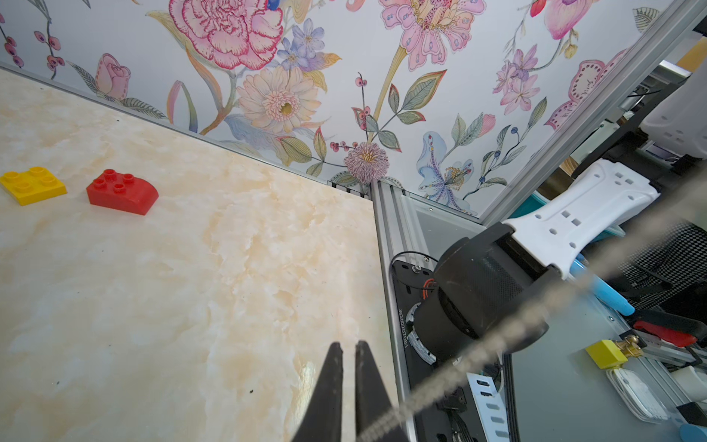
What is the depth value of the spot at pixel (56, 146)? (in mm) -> about 277 mm
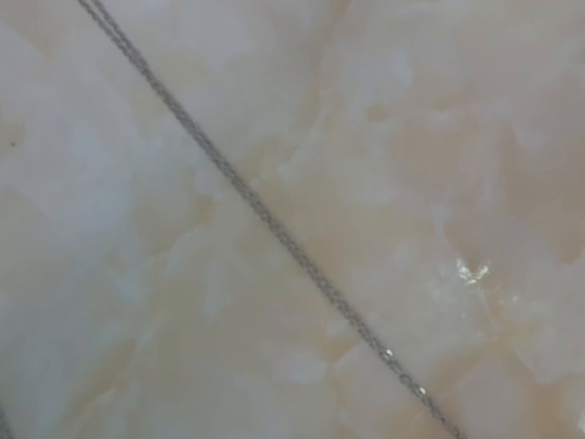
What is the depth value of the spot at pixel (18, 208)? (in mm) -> about 151 mm
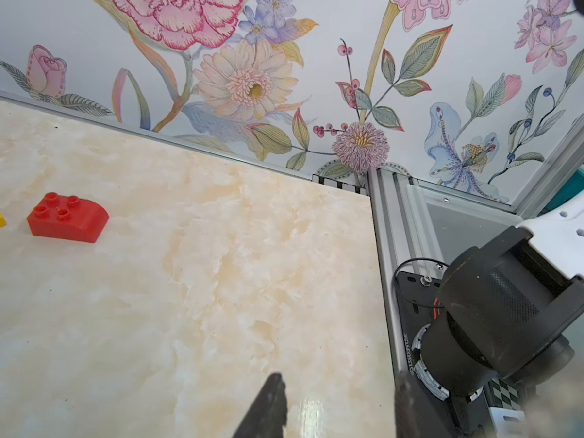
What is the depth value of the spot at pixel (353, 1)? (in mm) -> about 393 mm
